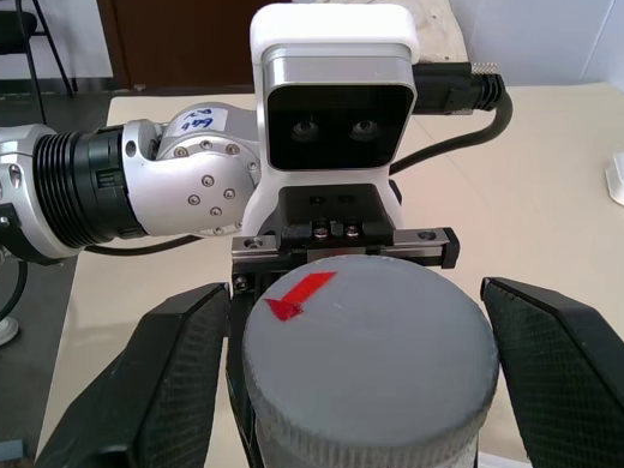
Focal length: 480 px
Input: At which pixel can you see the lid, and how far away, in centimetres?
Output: [366, 349], 9 cm
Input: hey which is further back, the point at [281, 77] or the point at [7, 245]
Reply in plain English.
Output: Probably the point at [7, 245].
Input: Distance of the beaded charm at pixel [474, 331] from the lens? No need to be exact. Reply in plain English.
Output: I'd need a view that shows the beaded charm, and this one doesn't.
